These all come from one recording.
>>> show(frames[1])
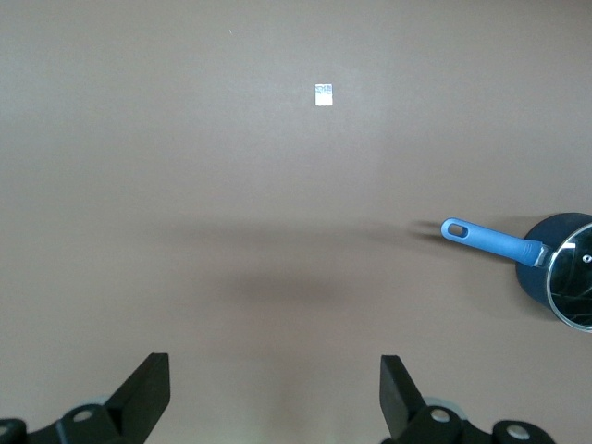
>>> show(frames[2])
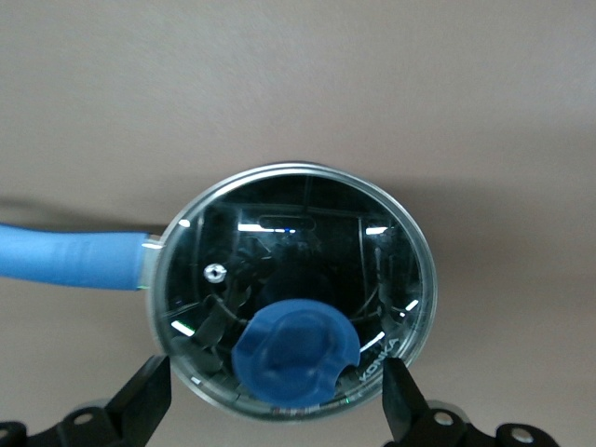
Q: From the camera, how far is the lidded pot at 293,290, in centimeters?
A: 20.4 cm.
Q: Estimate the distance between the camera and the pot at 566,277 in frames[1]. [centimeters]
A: 56.0 cm.
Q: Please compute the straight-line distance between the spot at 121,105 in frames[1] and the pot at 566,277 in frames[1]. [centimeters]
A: 73.3 cm.
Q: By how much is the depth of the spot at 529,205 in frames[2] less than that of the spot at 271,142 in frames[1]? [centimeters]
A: 24.2 cm.
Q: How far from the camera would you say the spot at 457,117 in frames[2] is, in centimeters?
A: 27.5 cm.
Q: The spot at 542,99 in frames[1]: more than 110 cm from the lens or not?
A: No.
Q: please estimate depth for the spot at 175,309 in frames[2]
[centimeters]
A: 21.4 cm.
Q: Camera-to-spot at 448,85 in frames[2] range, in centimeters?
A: 26.8 cm.
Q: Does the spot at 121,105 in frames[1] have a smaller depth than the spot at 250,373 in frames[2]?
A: No.
